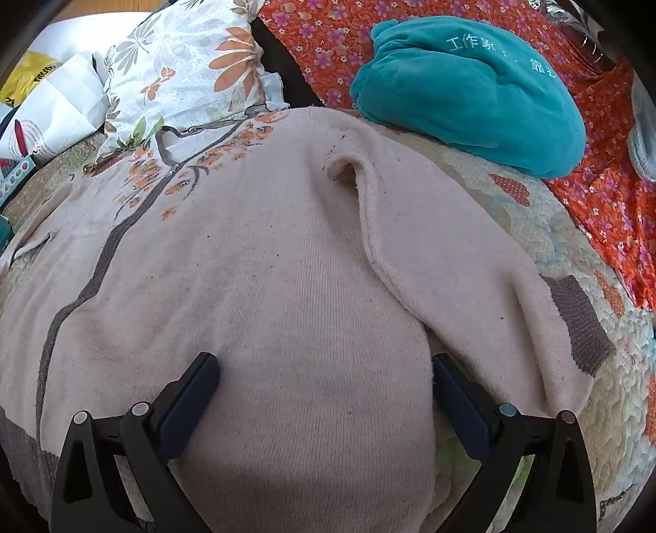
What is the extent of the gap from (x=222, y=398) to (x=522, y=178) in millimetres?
386

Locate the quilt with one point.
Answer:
[545, 230]

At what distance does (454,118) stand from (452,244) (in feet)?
0.66

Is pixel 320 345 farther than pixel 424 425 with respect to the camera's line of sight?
Yes

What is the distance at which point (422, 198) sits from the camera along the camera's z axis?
0.17 meters

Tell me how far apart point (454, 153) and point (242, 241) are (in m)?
0.27

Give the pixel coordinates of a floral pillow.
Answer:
[185, 62]

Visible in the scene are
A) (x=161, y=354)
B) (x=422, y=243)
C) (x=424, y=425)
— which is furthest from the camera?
(x=422, y=243)

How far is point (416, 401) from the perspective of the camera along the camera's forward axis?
0.293 ft

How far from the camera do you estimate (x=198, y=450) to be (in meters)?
0.08

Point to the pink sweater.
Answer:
[263, 263]

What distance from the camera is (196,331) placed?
11.2cm

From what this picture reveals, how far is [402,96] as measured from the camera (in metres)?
0.24

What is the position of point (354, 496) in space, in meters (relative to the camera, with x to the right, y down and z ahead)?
(0.011, 0.078, 0.067)

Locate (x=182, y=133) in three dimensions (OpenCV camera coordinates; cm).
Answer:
(-25.0, -26.1, 33.7)

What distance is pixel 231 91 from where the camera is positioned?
0.32m

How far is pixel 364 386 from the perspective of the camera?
0.10m

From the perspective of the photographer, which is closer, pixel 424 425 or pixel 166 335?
pixel 424 425

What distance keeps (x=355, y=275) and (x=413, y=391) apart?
0.06m

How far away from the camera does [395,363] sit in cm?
10.0
